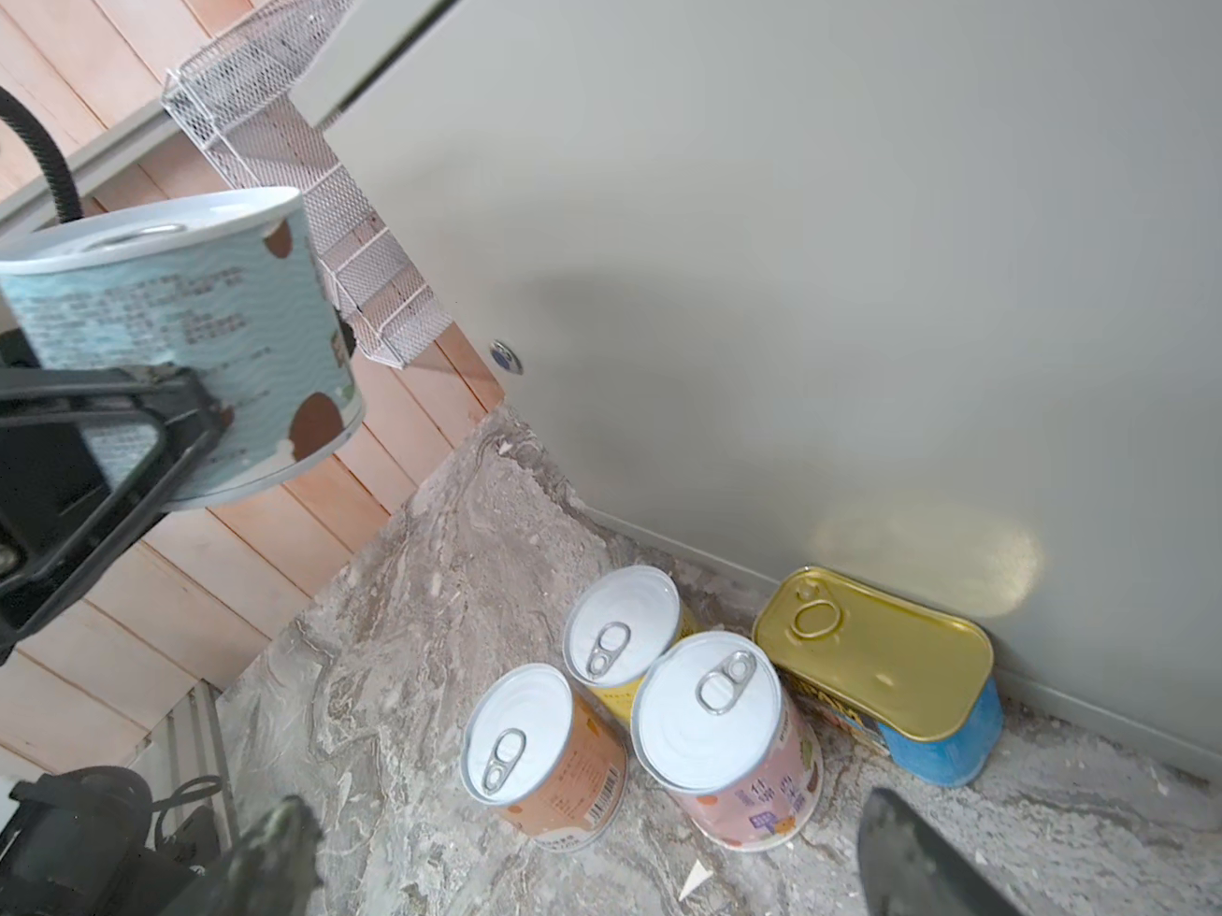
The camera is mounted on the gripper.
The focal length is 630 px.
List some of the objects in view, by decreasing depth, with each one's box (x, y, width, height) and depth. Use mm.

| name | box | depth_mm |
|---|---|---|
| yellow tin can | [563, 565, 134, 161] | 356 |
| orange tin can | [460, 664, 167, 187] | 325 |
| pink tin can | [631, 632, 191, 220] | 286 |
| blue tin can | [755, 567, 248, 220] | 261 |

